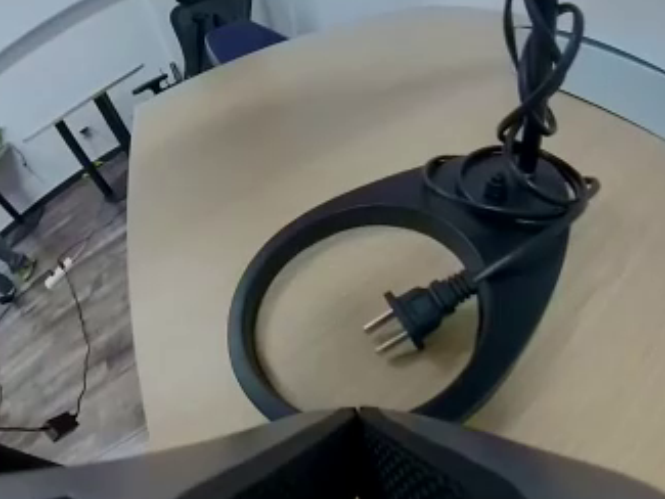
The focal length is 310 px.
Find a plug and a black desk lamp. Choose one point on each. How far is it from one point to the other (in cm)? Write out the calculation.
Plug: at (414, 318), depth ≈ 13.1 cm
Black desk lamp: at (500, 203), depth ≈ 15.8 cm
Difference in the image plane ≈ 7.6 cm
Depth difference = 15.8 − 13.1 = 2.7 cm
Distance = √(difference in the image plane² + depth difference²) = √(7.6² + 2.7²) = 8.1 cm
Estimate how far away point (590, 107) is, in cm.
26.4
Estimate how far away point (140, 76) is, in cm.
223.0
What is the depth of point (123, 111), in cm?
231.5
